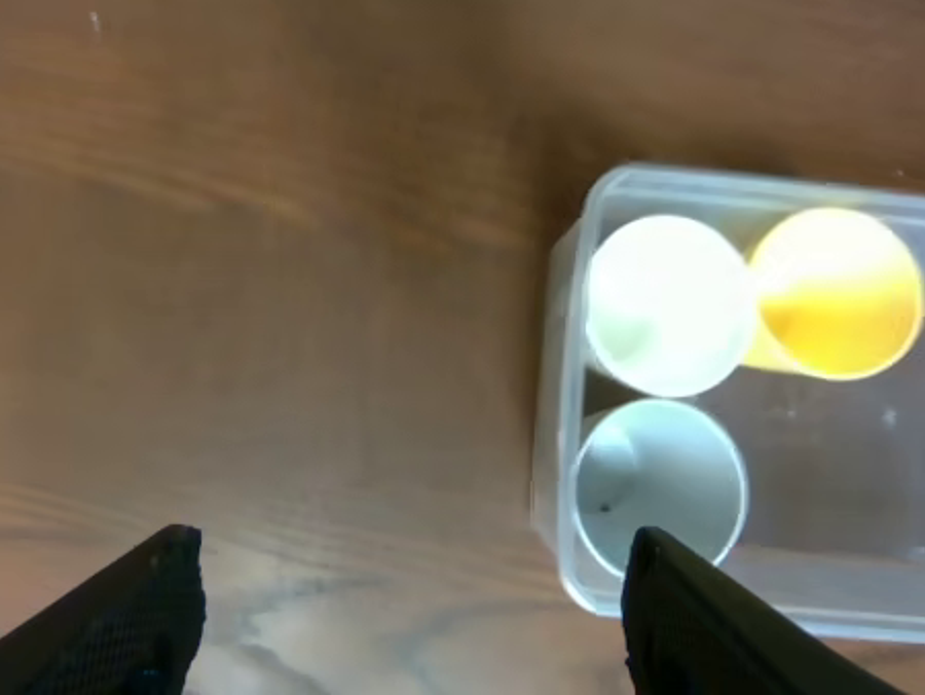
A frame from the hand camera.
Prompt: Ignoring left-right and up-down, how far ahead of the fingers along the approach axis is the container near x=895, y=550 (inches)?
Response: 8.2 inches

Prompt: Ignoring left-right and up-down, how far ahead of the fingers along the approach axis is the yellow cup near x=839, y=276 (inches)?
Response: 8.6 inches

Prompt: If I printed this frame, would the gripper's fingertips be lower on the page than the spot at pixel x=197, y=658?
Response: no

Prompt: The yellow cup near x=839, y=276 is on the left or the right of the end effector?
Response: right

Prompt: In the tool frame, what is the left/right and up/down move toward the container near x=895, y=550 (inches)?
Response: right 10.9 inches, then down 8.0 inches

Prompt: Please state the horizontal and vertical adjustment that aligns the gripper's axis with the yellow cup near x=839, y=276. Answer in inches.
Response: right 8.1 inches, then down 1.7 inches

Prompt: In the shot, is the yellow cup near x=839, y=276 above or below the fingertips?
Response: above

